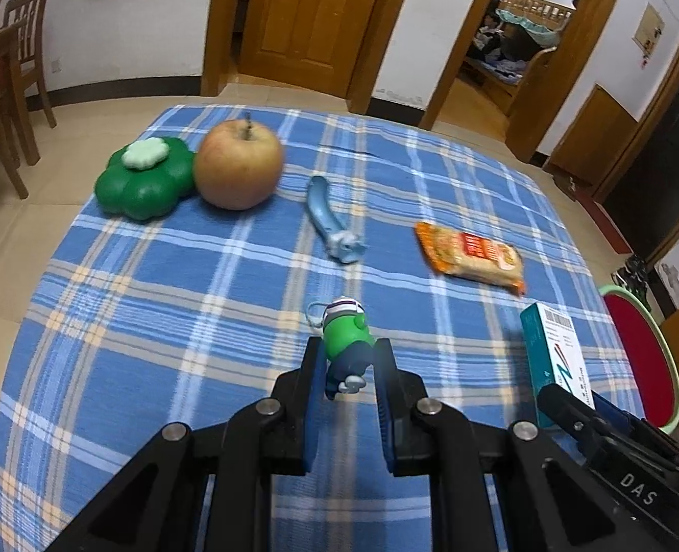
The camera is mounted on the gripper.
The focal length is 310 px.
### How far does the camera sit from the small green figurine at (345, 337)?
1: 8.5 in 2: 4.7 in
2: 4.7 in

### Straight-line distance, the blue plaid tablecloth at (163, 317) to the apple at (238, 165)?
1: 2.7 in 2: 1.7 in 3: 1.1 in 4: 4.2 in
4: 4.2 in

### Depth estimate for the surface at (604, 244), please.
1: 63.3 in 2: 104.5 in 3: 38.4 in
1: 63.3 in

### How far away from the viewer does the light blue toy at (329, 220) sit?
1: 1.4 in 2: 2.6 in 3: 9.2 in 4: 4.9 in
3: 9.2 in

